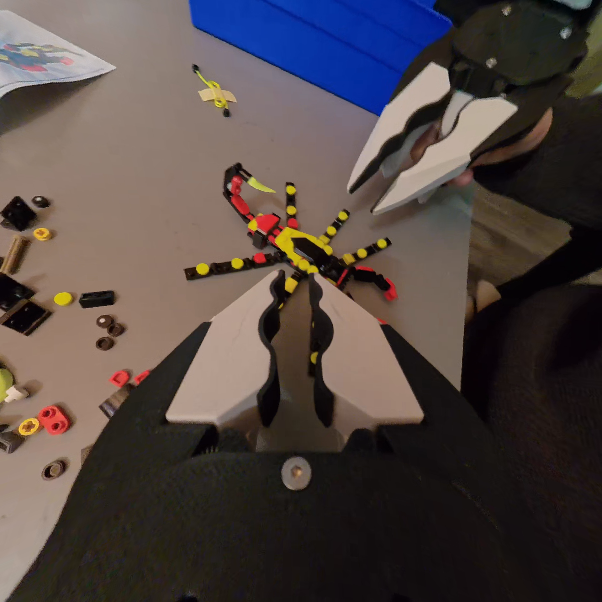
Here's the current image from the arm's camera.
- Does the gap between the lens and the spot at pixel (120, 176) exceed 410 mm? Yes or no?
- no
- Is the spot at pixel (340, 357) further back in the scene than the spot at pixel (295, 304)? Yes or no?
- no
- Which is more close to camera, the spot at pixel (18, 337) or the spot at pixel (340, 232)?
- the spot at pixel (18, 337)
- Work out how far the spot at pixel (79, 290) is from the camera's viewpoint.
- 155 mm
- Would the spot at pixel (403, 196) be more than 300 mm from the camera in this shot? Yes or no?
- no
